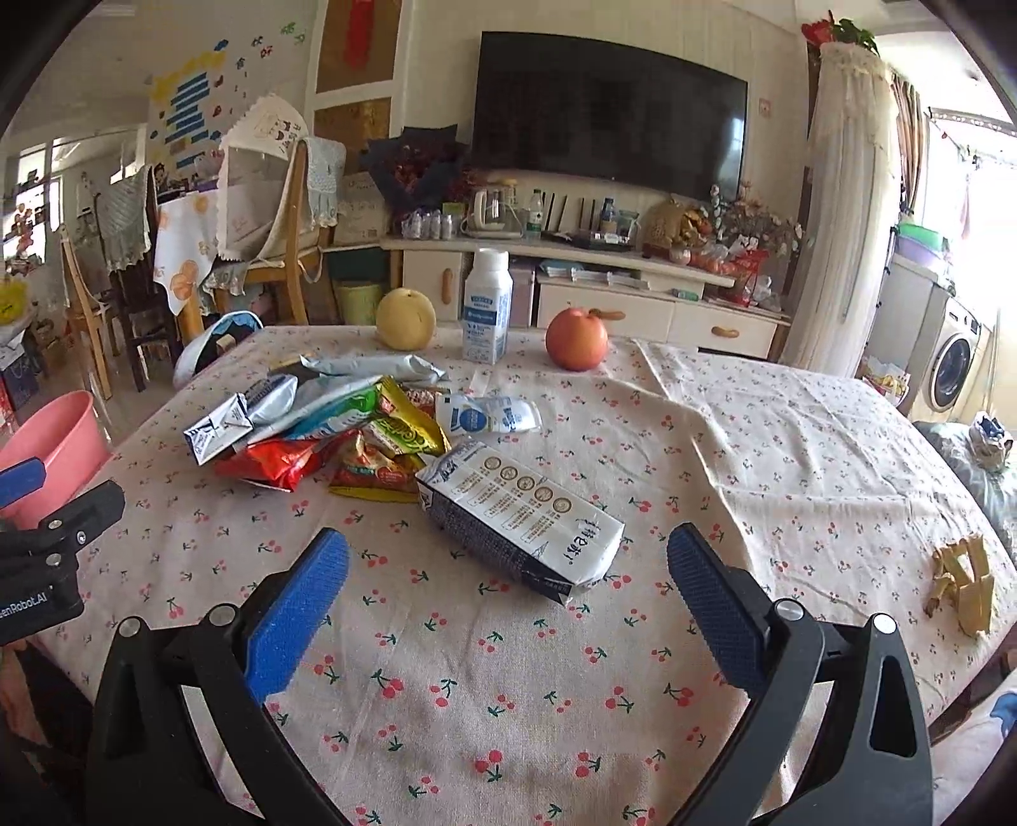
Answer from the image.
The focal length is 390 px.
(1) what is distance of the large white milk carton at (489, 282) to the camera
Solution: 42.3 cm
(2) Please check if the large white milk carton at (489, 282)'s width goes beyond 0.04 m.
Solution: Yes
